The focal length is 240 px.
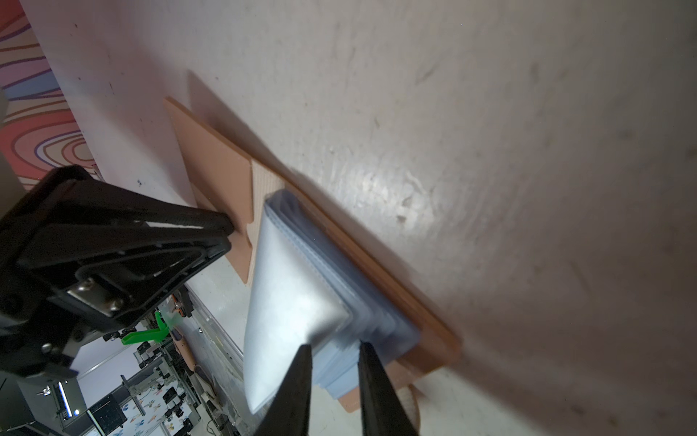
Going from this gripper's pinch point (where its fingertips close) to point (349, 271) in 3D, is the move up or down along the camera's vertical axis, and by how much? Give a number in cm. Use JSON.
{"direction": "up", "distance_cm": 3.2}

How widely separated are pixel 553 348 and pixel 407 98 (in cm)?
7.1

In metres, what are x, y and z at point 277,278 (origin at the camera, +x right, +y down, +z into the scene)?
(-0.026, 0.025, 0.107)

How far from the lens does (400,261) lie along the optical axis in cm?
8.4

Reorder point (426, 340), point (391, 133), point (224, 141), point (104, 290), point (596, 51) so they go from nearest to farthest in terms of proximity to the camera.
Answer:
point (596, 51)
point (391, 133)
point (426, 340)
point (224, 141)
point (104, 290)

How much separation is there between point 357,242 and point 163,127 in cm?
16.5

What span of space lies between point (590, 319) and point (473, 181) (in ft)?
0.13

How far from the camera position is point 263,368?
13.2 cm

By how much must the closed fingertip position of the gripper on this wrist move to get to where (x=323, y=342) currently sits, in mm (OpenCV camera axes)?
(-6, -2, 6)

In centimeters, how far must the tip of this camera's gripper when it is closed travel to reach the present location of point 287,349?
3.3

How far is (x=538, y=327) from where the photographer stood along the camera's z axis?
64mm

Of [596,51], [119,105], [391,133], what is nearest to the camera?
[596,51]

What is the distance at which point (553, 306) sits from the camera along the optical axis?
0.195 feet

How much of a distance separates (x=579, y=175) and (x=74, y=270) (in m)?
0.20

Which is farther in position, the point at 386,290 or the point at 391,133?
the point at 386,290

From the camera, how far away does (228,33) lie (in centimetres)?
9.0

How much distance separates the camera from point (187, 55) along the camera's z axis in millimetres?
114

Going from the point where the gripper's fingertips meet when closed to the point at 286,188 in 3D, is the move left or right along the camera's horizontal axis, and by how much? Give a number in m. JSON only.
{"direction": "left", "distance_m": 0.021}

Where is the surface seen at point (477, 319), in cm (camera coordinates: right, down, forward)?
(4.3, 2.9, 7.4)

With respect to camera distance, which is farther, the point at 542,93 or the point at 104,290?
the point at 104,290

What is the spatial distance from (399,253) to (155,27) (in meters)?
0.16

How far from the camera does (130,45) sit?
15.3 cm

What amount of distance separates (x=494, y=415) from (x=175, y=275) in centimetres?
16.8

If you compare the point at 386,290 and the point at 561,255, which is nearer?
the point at 561,255

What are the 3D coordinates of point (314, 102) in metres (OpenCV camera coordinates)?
(-0.007, -0.034, 0.078)

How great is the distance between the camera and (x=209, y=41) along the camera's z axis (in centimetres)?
9.9

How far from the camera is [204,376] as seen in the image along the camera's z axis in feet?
2.00
